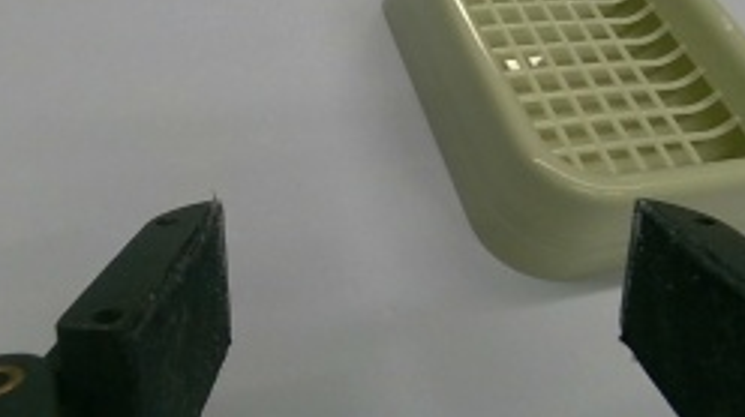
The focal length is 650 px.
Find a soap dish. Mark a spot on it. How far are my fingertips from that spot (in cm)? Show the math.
Where the fingertips would meet: pixel (416, 250), depth ≈ 11.4 cm
Soap dish: pixel (596, 73), depth ≈ 19.2 cm
Forward = object depth - fingertip depth = 19.2 - 11.4 = 7.8 cm
Right of the fingertips ≈ 6.0 cm
Down from the fingertips ≈ -4.7 cm
Total distance = √(forward² + right² + down²) = √(7.8² + 6.0² + (-4.7)²) = 10.9 cm
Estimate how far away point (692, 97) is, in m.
0.190
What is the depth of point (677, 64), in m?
0.196
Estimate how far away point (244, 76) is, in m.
0.196
